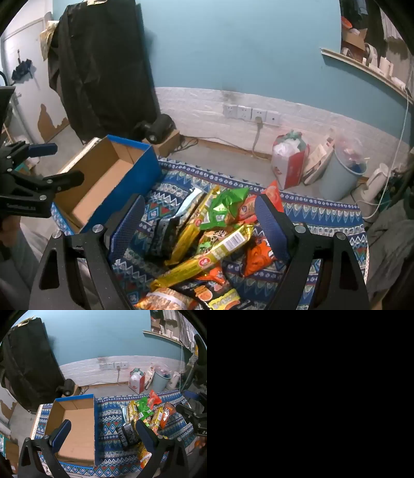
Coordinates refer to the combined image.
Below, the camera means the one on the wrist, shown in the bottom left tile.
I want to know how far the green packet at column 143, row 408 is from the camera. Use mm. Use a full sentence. The green packet at column 143, row 408 lies at roughly 313 mm from the camera.
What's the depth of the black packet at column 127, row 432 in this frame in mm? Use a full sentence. From the lens, the black packet at column 127, row 432 is about 275 mm away.
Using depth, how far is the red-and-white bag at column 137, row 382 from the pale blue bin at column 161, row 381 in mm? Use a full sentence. The real-world distance between the red-and-white bag at column 137, row 382 and the pale blue bin at column 161, row 381 is approximately 341 mm.
